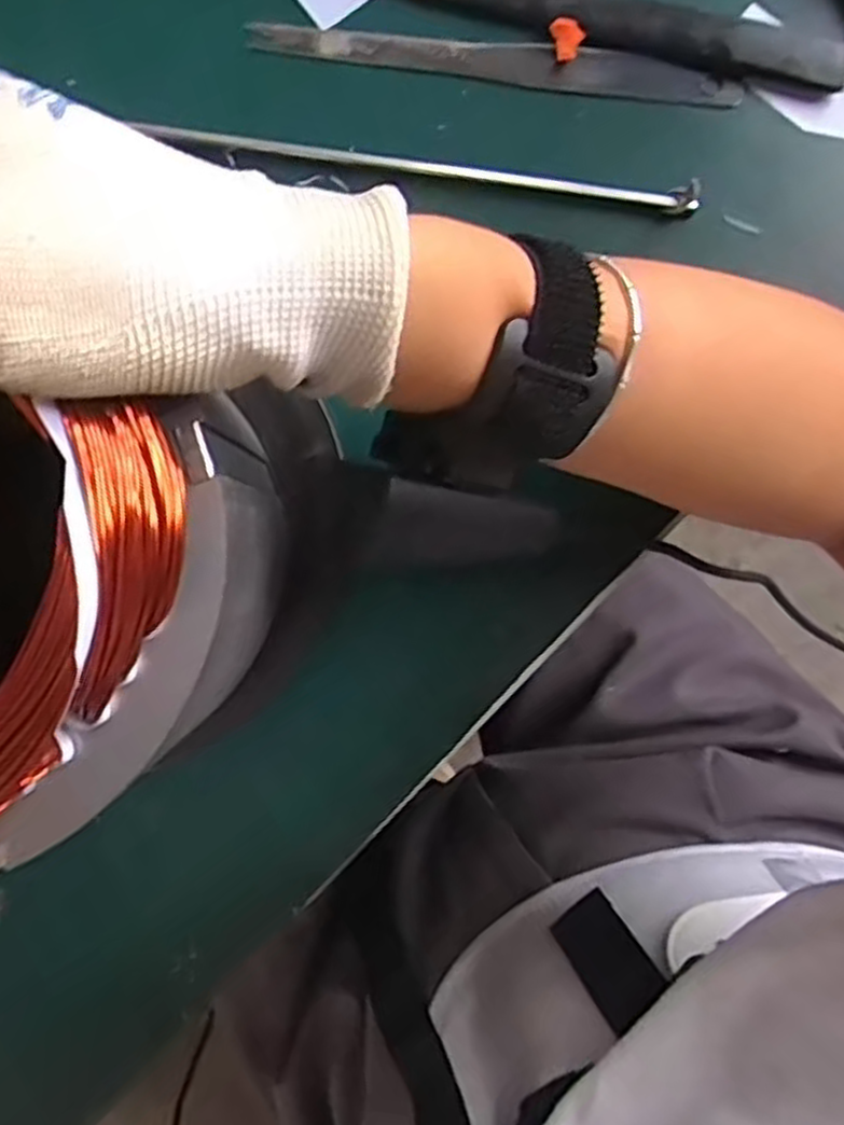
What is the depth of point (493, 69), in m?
0.348
